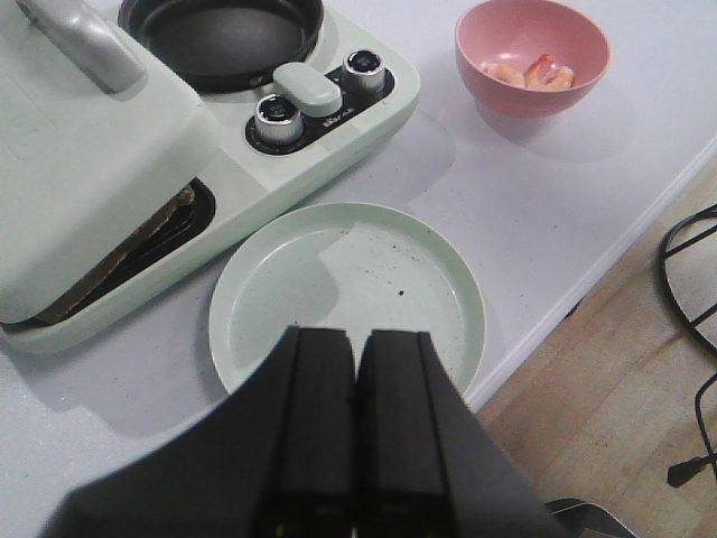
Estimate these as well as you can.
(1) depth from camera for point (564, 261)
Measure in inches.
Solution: 16.6in
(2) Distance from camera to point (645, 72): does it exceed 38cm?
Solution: yes
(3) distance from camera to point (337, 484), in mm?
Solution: 72mm
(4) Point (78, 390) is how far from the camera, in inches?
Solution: 13.8in
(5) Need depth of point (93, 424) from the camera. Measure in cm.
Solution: 34.1cm
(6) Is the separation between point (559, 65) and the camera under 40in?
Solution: yes
